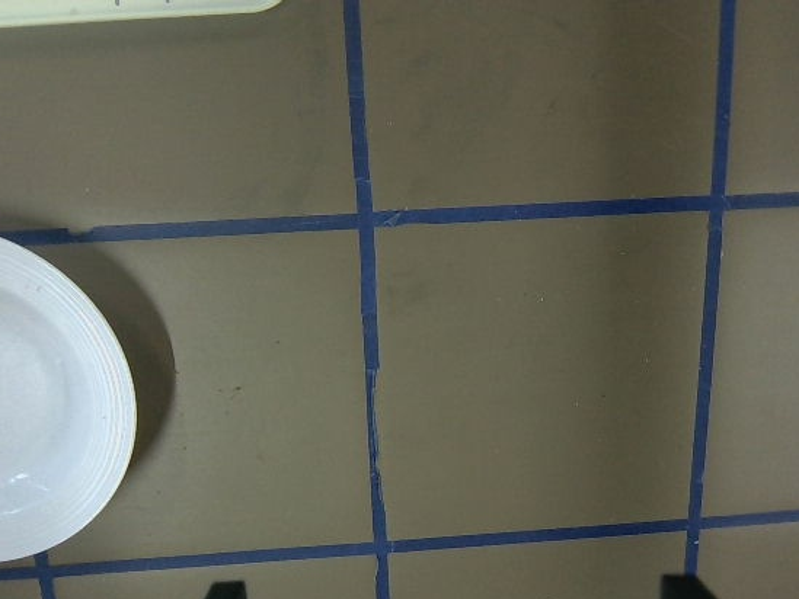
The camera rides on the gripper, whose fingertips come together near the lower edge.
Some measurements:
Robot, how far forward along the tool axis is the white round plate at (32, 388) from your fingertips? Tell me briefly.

29.3 centimetres forward.

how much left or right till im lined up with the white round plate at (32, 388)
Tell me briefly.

Just about 25.9 centimetres left.

